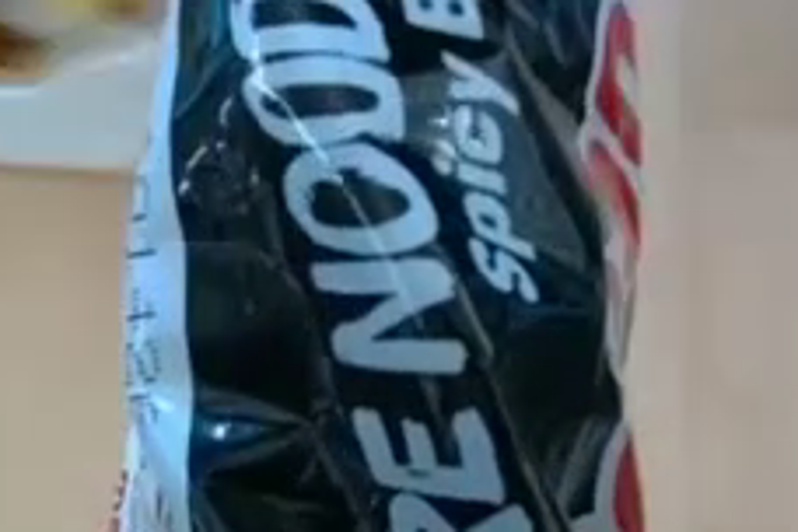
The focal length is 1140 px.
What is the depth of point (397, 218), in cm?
6.9
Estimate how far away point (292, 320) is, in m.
0.068
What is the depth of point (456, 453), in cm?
6.6
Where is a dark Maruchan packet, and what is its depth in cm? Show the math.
Pixel: (383, 509)
Opposite edges: (127, 369), (617, 369)
Size in the image = 617 - 127 = 490 px
Actual size ≈ 3.1 cm
Depth = focal length · actual size / size in the image = 1140 · 3.1 / 490 = 7.2 cm
